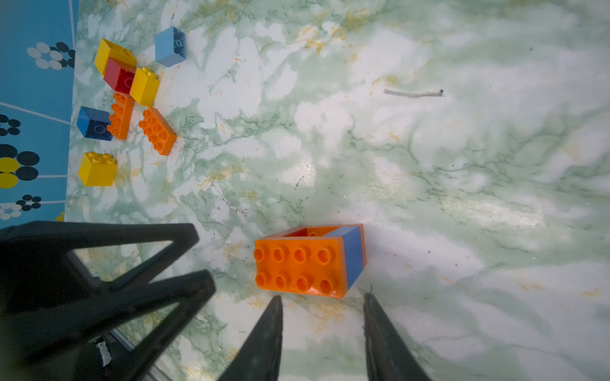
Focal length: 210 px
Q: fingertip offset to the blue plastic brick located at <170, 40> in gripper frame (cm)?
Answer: 18.2 left, 12.0 up and 23.5 forward
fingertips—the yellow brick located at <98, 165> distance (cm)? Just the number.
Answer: 40.1
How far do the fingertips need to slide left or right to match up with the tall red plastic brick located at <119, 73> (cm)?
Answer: 26.6 left
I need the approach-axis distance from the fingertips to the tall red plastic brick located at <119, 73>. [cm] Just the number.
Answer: 24.6
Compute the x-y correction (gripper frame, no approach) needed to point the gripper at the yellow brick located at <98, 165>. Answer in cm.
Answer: 32.9 left and 2.6 down
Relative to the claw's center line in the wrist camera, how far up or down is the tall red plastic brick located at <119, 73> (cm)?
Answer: 8.7 up
